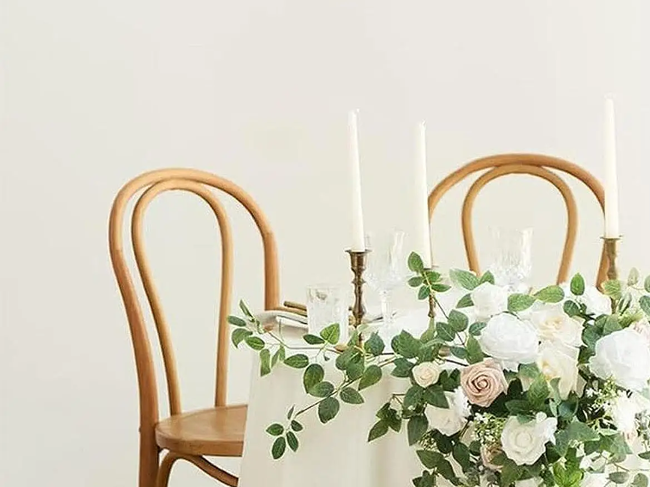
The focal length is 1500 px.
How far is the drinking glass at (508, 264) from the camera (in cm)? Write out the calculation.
Endpoints: (511, 230), (511, 291)
True span ≈ 11.1 cm
Span in pixels = 291 - 230 = 61 px
Depth = focal length × true span / span in pixels = 1500 × 11.1 / 61 = 273.0 cm
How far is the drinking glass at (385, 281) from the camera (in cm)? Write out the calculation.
Endpoints: (385, 233), (385, 319)
True span ≈ 15.1 cm
Span in pixels = 319 - 233 = 86 px
Depth = focal length × true span / span in pixels = 1500 × 15.1 / 86 = 263.4 cm
